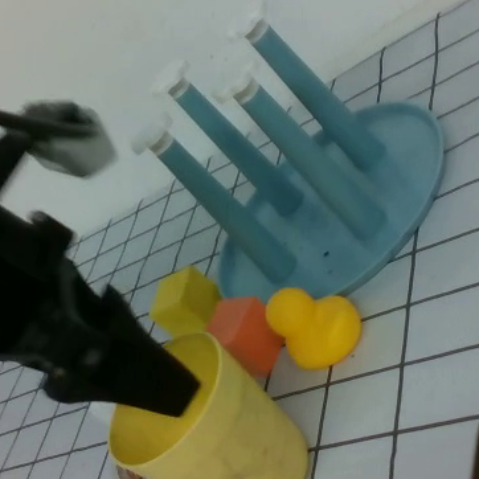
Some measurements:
1. From which side of the photo should a sideways-moving cover start so that the yellow duck stays visible longer than the orange block at 237,324, left or right?
A) right
B) left
B)
2. In the camera image, which way does the gripper travel when it goes straight from the yellow cube at 187,298 over to the yellow duck: left or right?
A) left
B) right
B)
